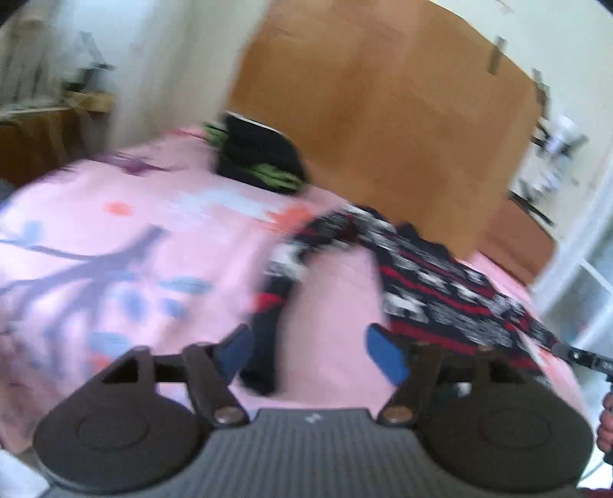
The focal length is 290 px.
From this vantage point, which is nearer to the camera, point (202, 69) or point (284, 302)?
point (284, 302)

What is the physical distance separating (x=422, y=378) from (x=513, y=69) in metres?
0.801

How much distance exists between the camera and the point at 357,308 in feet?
1.013

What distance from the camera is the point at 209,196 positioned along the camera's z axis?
1.187ft

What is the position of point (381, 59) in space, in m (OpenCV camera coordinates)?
(0.158, -0.461, 0.524)

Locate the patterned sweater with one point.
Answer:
[440, 290]

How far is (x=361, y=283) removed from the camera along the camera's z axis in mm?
355

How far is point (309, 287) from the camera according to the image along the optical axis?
301 mm

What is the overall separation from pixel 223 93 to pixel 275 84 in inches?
6.23

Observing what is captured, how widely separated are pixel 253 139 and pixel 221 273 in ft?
1.017

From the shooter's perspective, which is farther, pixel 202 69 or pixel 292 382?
pixel 202 69

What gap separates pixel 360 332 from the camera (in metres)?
0.278

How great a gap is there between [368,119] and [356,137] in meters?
0.054

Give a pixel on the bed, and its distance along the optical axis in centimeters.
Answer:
[95, 245], 20.5 centimeters

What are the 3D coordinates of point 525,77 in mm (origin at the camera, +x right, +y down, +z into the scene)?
(547, -469, 460)

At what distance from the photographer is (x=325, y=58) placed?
53.2cm

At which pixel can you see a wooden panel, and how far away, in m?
(382,115), 0.589 m

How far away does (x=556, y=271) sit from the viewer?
0.740 meters

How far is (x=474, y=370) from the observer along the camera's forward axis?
7.2 cm

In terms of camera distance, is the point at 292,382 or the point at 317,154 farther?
the point at 317,154
